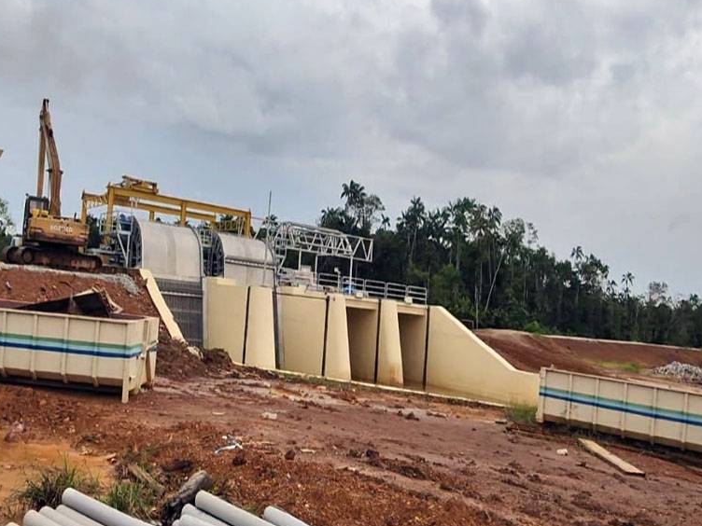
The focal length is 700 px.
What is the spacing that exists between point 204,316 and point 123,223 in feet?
20.4

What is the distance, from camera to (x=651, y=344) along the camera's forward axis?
65898 millimetres

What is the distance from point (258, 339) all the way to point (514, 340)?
21.2 metres

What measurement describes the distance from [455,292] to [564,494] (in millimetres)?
50511

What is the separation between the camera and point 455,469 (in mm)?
10984

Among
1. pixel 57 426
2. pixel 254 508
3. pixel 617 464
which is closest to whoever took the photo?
pixel 254 508

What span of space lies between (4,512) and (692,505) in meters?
9.49

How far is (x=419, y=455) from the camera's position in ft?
39.3

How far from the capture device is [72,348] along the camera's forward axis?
504 inches

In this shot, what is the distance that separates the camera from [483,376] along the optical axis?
28.3 meters

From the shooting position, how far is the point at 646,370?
179 feet

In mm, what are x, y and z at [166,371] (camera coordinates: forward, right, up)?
(18821, -5032, -2972)

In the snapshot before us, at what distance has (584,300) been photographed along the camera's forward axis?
75.4 meters

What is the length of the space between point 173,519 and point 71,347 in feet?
23.4

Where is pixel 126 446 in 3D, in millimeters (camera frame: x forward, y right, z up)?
(9916, -3236, -2647)

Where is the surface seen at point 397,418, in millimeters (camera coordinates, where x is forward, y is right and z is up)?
(16883, 1096, -3722)

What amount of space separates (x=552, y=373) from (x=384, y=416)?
4.06m

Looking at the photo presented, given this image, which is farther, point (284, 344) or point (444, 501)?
point (284, 344)

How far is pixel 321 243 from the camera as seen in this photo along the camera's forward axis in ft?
115

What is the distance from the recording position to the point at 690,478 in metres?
13.6

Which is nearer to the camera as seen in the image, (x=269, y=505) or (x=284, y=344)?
(x=269, y=505)

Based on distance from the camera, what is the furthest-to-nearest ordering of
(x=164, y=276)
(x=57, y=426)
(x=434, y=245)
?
(x=434, y=245)
(x=164, y=276)
(x=57, y=426)

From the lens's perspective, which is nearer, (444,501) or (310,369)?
(444,501)
